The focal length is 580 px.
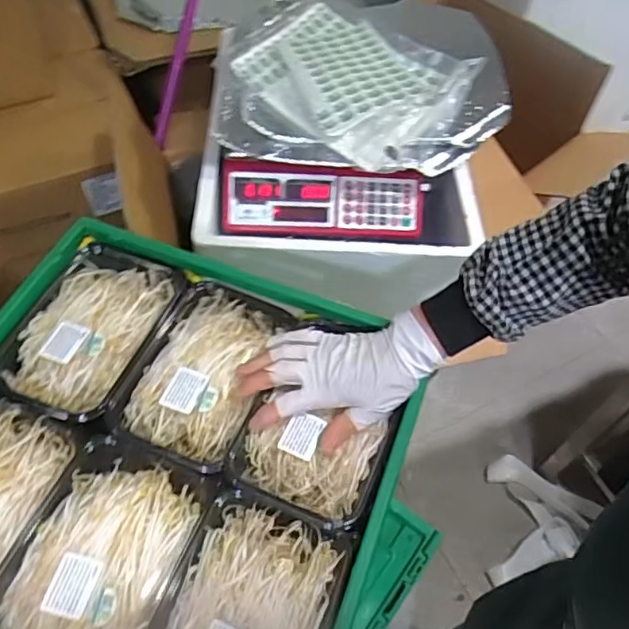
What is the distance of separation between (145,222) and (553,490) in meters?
1.22

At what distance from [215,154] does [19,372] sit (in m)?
0.46

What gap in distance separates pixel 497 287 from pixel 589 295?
74 millimetres

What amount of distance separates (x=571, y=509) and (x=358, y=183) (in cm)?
109.0

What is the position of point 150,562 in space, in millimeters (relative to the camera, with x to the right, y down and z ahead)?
(-127, 192, 455)

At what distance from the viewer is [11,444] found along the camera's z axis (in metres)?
0.51

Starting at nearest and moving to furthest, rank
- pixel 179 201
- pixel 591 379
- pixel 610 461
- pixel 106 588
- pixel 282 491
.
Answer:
pixel 106 588 → pixel 282 491 → pixel 179 201 → pixel 610 461 → pixel 591 379

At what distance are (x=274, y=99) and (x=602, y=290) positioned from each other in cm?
61.5

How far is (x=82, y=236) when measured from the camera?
24.47 inches

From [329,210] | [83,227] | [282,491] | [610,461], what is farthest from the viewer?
[610,461]

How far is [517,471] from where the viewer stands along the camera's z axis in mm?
1544

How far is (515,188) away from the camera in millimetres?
1358

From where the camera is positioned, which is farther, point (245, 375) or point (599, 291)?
point (245, 375)

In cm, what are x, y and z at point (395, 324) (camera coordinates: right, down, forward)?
(7.0, 0.8, 50.3)

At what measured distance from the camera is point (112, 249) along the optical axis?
0.63m

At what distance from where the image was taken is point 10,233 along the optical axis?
1225mm

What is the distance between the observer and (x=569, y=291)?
1.480 feet

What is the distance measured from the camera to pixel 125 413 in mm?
526

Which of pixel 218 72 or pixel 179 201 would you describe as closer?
pixel 218 72

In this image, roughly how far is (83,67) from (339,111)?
89.8 cm

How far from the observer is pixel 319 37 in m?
0.96

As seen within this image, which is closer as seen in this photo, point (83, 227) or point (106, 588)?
point (106, 588)

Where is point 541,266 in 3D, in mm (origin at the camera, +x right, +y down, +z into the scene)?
(176, -37, 449)
